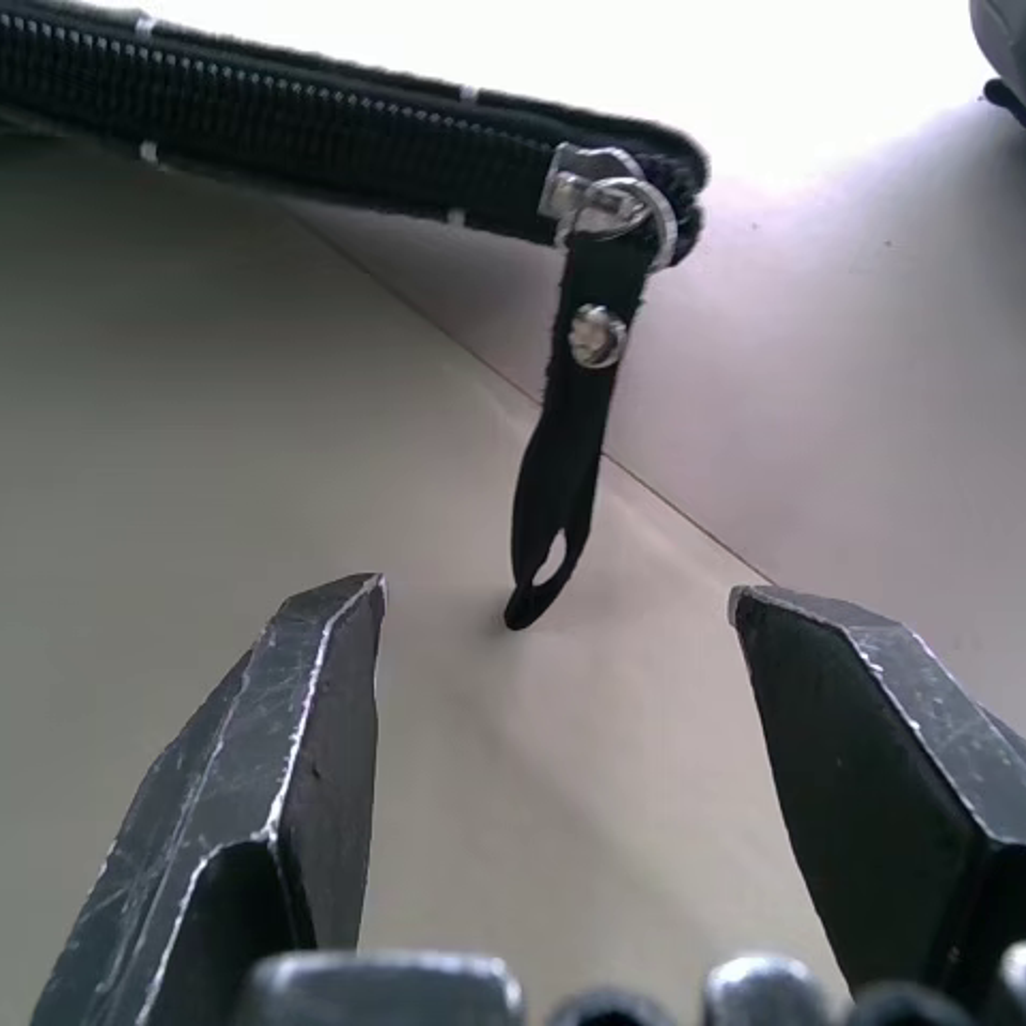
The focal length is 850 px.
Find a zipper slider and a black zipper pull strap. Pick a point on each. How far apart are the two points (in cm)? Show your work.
Zipper slider: pixel (599, 193), depth ≈ 11.1 cm
Black zipper pull strap: pixel (608, 268), depth ≈ 11.1 cm
Offset in the image plane ≈ 1.0 cm
Depth offset = 11.1 - 11.1 = 0.0 cm
Distance = √(offset in the image plane² + depth offset²) = √(1.0² + 0.0²) = 1.0 cm
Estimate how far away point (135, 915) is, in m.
0.054
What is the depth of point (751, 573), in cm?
14.0
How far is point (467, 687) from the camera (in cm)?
12.1
